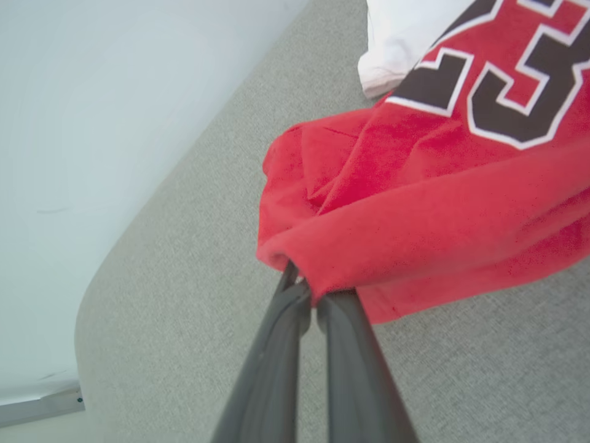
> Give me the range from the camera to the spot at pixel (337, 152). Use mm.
182 mm
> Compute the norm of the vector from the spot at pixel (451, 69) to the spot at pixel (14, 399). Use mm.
975 mm
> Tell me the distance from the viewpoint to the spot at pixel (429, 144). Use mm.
139 mm
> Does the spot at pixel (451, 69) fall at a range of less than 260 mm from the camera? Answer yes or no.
yes
